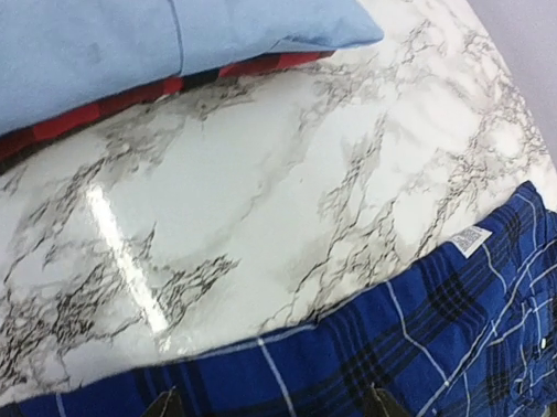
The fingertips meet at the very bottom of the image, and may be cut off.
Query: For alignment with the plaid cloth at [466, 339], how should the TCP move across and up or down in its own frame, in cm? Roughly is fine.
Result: 17 cm right and 12 cm down
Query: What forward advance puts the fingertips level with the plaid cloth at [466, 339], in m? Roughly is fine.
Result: about 0.15 m
